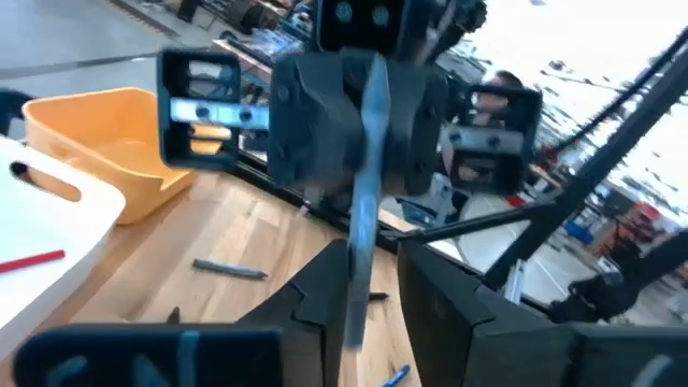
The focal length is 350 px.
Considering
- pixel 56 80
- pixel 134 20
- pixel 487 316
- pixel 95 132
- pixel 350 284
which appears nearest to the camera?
pixel 487 316

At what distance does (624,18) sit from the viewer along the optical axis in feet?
12.073

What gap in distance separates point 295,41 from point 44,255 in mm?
2074

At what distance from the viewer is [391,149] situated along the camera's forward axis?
0.350ft

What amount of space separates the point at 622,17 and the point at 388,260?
4.652 m

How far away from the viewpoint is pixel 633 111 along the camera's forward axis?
562 millimetres

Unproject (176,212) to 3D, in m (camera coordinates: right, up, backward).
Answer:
(-0.217, -0.020, -0.444)

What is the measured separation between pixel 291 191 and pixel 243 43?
4.213 feet

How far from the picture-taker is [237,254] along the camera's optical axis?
1.438 ft

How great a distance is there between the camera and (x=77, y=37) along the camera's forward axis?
9.245 ft

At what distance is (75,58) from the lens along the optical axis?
2.532 m

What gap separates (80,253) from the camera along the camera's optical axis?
0.258 m

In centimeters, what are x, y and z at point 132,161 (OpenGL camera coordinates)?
(-29.4, 4.8, -47.6)

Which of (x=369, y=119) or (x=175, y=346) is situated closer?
(x=175, y=346)

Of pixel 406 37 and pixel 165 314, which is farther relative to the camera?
pixel 165 314

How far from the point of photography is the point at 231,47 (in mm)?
1482

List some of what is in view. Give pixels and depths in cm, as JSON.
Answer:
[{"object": "blue-grey stick", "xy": [228, 268], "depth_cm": 40.6}, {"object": "white bin", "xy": [65, 215], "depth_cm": 30.0}, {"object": "red stick", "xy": [31, 259], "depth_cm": 28.7}]

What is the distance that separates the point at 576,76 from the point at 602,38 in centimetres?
44.2
